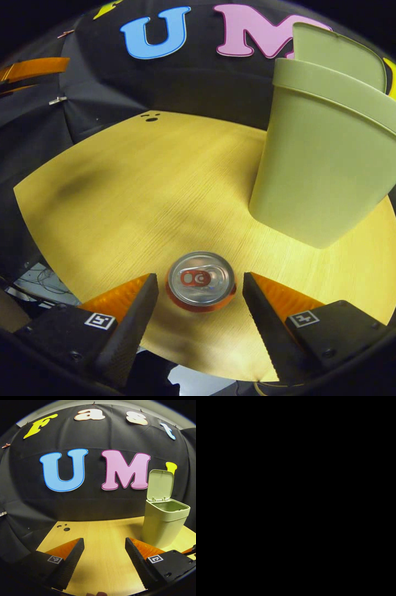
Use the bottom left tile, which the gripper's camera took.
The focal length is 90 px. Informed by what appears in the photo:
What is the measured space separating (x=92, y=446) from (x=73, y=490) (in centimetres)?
34.4

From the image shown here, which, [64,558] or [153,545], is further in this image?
[153,545]

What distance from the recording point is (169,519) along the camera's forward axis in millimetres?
254

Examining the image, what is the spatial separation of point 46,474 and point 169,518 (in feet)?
2.319

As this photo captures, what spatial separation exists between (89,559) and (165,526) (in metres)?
0.401

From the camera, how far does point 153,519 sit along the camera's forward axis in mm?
338

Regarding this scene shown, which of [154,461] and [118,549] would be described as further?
[154,461]

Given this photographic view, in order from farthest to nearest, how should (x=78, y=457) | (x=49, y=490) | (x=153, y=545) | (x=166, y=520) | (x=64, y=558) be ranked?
1. (x=49, y=490)
2. (x=78, y=457)
3. (x=153, y=545)
4. (x=166, y=520)
5. (x=64, y=558)

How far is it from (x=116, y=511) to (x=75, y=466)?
0.473 metres

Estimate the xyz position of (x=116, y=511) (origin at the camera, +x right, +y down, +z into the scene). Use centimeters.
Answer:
(14.7, 11.7, 66.1)

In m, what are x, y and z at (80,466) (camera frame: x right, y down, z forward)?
(-0.106, -0.212, 0.481)

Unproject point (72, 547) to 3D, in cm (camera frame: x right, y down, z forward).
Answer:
(-4.1, 8.4, 11.0)

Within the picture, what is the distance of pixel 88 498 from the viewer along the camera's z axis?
59.2 centimetres

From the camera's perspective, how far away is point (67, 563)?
6.6cm

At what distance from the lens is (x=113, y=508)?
648 millimetres

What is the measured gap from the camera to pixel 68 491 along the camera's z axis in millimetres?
550

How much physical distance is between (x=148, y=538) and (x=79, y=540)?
0.419 m

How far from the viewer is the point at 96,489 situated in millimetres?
566

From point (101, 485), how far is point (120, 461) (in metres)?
0.219

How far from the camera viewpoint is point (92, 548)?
0.423m

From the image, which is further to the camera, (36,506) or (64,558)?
(36,506)

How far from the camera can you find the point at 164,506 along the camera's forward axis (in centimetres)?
43.9

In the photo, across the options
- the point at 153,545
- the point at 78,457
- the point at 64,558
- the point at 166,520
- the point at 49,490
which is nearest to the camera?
the point at 64,558
